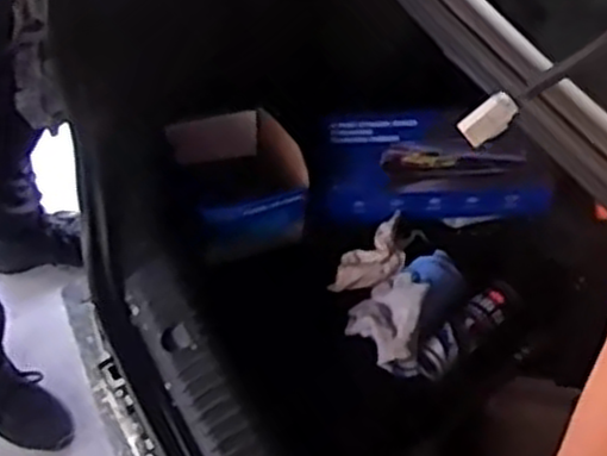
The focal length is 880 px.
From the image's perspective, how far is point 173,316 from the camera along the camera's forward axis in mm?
1025

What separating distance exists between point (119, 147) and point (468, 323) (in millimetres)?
491

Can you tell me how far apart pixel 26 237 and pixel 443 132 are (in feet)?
3.413

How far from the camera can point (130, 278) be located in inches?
40.83

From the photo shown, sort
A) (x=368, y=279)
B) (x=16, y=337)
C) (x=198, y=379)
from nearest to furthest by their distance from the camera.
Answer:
1. (x=198, y=379)
2. (x=368, y=279)
3. (x=16, y=337)

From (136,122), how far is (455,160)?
45.3 centimetres

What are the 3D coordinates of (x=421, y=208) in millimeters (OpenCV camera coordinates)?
(166, -27, 1229)

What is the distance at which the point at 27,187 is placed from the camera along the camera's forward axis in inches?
68.10

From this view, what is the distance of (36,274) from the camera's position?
1.917m

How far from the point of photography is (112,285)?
1.028 m

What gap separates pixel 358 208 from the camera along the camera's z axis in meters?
1.230

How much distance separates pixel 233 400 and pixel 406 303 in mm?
279

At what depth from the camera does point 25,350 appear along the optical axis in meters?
1.809

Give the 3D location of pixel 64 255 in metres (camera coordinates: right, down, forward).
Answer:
(-0.522, 0.060, 1.937)

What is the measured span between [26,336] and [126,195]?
923mm

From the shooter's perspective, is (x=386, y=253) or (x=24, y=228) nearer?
(x=386, y=253)

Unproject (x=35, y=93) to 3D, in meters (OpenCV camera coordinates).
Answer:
(-0.313, -0.157, 1.036)

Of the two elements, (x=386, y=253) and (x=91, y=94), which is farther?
(x=386, y=253)

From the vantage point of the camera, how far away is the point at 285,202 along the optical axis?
3.803 feet

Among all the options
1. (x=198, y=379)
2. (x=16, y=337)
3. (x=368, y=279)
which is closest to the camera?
(x=198, y=379)

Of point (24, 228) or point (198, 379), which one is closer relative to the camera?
point (198, 379)

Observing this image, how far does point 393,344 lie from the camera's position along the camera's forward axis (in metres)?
1.085

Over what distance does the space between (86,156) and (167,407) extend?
0.979 feet
